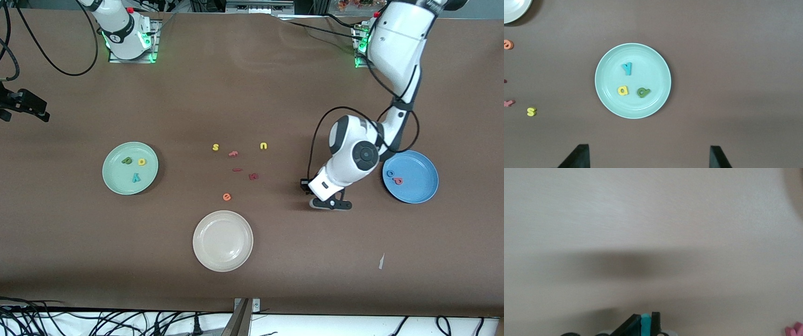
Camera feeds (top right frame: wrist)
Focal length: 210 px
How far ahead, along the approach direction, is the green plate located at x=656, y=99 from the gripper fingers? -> 38.3 centimeters
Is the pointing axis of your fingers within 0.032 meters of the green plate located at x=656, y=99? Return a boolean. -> False
